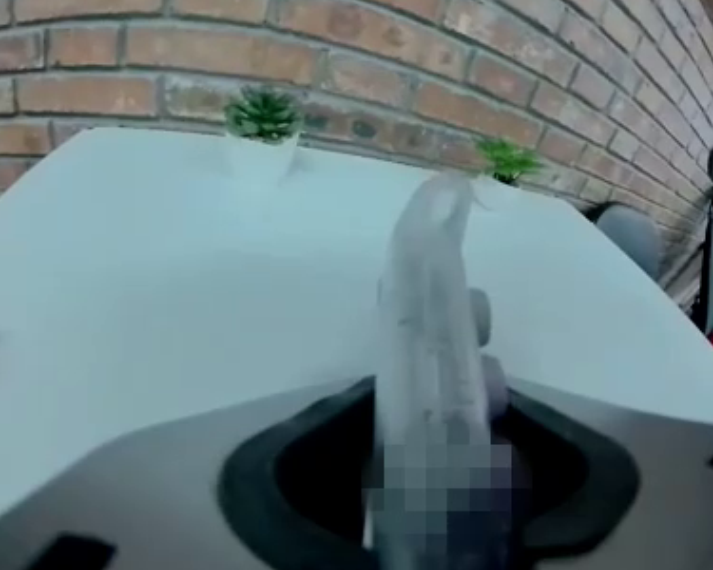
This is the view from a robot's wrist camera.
From where this photo was taken, how far away is pixel (563, 120)? Measure in m.
0.338 m
Can you tell if pixel (196, 54) is closer to the camera than pixel (546, 230)? (yes/no)
yes
i need the depth for pixel (314, 289)
Measure in m.
0.202 m
How far back from the lens is pixel (442, 10)? Measure in m.
0.228 m
delta depth pixel (580, 196) vs pixel (567, 249)? Measure in m.
0.155 m
